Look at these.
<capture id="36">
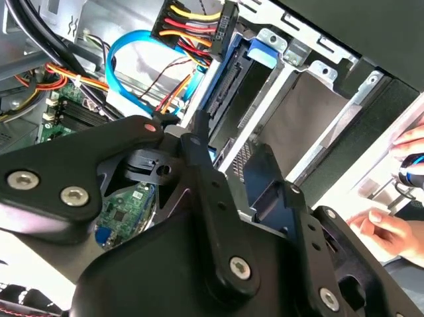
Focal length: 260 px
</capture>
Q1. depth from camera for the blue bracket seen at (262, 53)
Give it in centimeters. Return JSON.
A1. {"value_cm": 14.1}

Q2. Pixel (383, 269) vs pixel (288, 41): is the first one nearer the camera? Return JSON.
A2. {"value": true}

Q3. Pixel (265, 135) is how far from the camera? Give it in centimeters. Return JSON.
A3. {"value_cm": 31.6}

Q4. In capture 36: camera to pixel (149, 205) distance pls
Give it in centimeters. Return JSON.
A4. {"value_cm": 36.3}

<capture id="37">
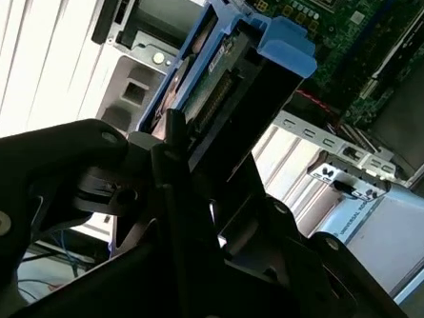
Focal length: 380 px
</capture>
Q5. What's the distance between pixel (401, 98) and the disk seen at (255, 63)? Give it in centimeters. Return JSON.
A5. {"value_cm": 42.6}

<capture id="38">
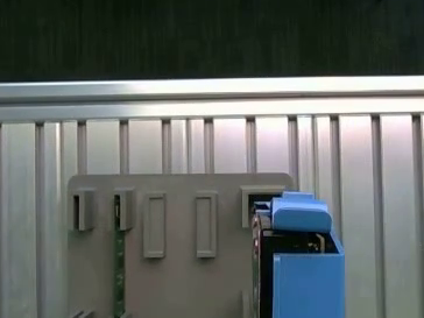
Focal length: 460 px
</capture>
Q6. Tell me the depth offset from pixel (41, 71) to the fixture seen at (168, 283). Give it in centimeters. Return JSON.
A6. {"value_cm": -87.9}

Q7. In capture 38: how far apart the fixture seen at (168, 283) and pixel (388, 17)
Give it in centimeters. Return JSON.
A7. {"value_cm": 111.1}

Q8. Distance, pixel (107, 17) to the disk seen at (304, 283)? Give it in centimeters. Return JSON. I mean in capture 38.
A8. {"value_cm": 129.0}

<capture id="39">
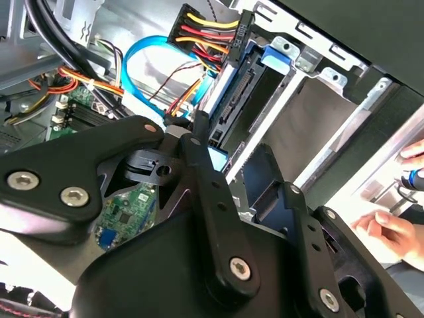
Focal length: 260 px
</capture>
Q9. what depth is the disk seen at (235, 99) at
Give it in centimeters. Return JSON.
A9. {"value_cm": 16.9}

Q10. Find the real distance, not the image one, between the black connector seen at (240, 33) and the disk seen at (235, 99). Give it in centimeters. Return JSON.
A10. {"value_cm": 4.9}

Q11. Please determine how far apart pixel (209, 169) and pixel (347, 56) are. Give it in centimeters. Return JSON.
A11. {"value_cm": 10.1}

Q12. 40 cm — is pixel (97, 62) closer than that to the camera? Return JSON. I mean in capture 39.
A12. {"value": true}

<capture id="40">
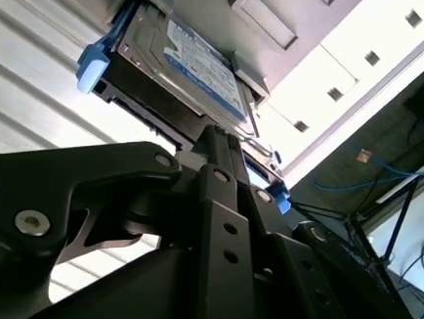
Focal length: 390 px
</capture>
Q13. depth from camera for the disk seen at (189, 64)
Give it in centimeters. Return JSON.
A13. {"value_cm": 21.4}

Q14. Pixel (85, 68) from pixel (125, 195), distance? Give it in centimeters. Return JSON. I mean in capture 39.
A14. {"value_cm": 21.2}

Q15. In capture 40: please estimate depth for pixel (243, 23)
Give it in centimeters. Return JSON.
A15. {"value_cm": 29.7}

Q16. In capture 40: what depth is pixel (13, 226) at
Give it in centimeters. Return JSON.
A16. {"value_cm": 6.9}

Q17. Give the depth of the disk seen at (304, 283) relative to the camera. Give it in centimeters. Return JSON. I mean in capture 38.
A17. {"value_cm": 11.7}

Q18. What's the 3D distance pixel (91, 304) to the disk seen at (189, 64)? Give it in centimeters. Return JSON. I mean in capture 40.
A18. {"value_cm": 16.8}

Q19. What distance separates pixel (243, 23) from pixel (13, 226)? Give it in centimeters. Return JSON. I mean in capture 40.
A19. {"value_cm": 26.2}

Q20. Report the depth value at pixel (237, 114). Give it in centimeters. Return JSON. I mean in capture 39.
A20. {"value_cm": 17.6}

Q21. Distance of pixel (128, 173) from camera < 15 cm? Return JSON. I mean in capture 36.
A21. {"value": true}

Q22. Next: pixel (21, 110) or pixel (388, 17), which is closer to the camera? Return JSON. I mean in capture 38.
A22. {"value": "pixel (21, 110)"}

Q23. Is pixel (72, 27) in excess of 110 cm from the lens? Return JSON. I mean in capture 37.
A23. {"value": false}

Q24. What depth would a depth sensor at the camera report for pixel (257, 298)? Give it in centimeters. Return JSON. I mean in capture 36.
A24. {"value_cm": 6.6}

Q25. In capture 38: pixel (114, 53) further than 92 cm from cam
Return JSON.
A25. {"value": true}

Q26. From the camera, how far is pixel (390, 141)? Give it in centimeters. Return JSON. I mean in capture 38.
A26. {"value_cm": 42.5}

